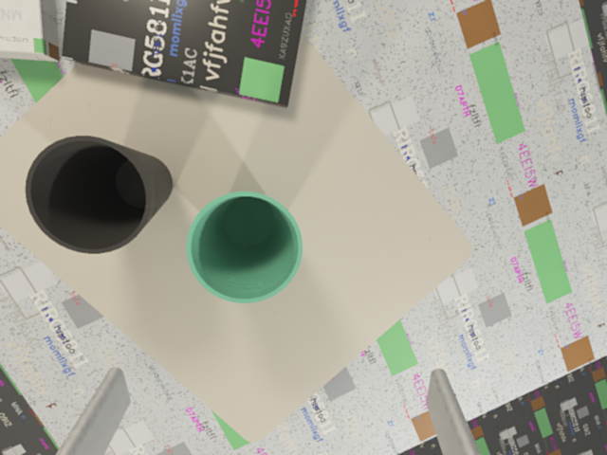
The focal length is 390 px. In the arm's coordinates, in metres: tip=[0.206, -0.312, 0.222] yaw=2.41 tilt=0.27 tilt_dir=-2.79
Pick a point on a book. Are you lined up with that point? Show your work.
Book: pixel (192, 43)
Going straight down, the gripper lands at: (264, 231)
Gap right in the picture ≈ -0.055 m
Gap up in the picture ≈ 0.160 m
Picture right, in the arm's axes = (cos(yaw), sin(yaw)) = (cos(2.41), sin(2.41)) = (-0.744, 0.668)
Picture up, in the arm's axes = (-sin(yaw), cos(yaw)) = (-0.668, -0.744)
Move = gap right × picture right + gap up × picture up = -0.055 × (-0.744, 0.668) + 0.160 × (-0.668, -0.744) = (-0.066, -0.156) m
Target = tip + move = (0.206, -0.312) + (-0.066, -0.156) = (0.140, -0.468) m
Distance to move = √((-0.066)² + (-0.156)²) = 0.169 m
Lined up (within 0.02 m)? 0.169 ≥ 0.02, so no
